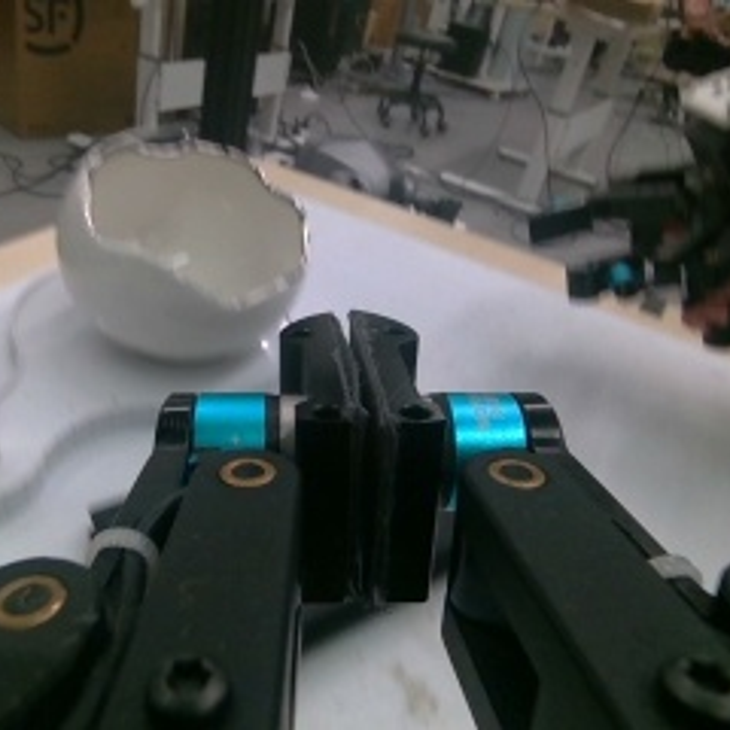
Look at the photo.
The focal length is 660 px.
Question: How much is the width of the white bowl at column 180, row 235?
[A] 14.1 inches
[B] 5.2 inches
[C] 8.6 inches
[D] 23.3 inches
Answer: B

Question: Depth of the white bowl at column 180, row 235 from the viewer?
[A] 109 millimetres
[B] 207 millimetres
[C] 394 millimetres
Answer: C

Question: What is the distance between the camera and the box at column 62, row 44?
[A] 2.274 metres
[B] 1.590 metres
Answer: A

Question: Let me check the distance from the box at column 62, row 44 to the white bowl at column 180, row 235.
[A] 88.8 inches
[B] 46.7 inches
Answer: A

